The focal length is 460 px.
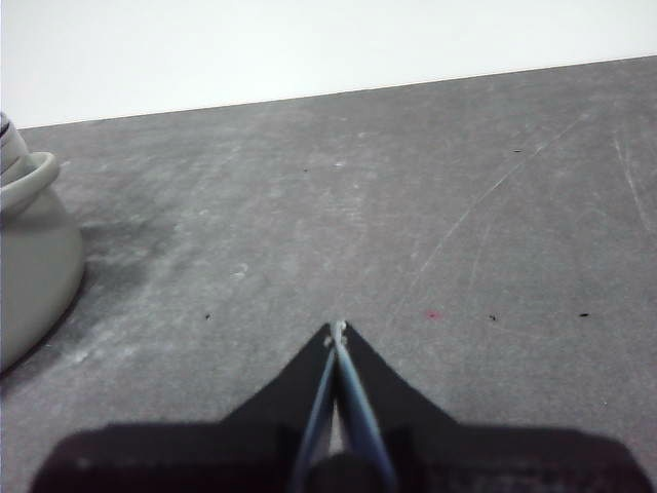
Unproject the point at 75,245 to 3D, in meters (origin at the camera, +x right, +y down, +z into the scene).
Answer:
(-0.202, 0.001, 0.360)

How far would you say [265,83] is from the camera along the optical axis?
0.76m

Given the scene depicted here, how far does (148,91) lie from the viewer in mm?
796

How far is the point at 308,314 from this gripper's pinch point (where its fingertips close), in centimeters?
18.6

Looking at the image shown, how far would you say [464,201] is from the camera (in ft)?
1.34

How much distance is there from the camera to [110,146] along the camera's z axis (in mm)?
691

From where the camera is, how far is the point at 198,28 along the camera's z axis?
72.6 centimetres

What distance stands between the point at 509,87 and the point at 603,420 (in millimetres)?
525

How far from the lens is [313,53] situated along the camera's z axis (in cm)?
72.6

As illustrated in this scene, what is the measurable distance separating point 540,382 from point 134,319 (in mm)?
273

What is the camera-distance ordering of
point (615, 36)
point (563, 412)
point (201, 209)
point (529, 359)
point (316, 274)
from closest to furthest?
point (563, 412), point (529, 359), point (316, 274), point (201, 209), point (615, 36)

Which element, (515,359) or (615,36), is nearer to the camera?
(515,359)

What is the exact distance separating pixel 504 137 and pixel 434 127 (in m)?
0.09

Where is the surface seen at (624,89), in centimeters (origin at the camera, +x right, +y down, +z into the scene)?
(35.3, -19.1, 57.0)

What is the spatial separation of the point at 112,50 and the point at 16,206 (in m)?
0.60

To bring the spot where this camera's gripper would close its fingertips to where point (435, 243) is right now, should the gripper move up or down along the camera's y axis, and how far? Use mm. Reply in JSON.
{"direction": "up", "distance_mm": 27}

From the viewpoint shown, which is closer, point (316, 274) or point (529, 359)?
point (529, 359)

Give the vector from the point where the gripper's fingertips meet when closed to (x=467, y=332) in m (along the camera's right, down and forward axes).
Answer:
(0.080, 0.027, 0.149)

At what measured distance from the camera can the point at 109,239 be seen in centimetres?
44.9

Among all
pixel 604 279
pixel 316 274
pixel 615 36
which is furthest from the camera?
pixel 615 36

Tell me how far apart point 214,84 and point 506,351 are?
2.220 ft

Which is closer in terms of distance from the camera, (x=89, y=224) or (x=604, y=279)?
(x=604, y=279)

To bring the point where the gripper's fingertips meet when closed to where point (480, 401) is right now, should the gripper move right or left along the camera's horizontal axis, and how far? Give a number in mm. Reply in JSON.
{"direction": "right", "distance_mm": 75}

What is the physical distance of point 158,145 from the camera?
0.66 meters

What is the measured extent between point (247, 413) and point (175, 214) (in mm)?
424

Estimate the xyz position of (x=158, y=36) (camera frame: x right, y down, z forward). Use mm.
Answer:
(-283, -332, 741)

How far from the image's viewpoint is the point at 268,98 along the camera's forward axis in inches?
30.54
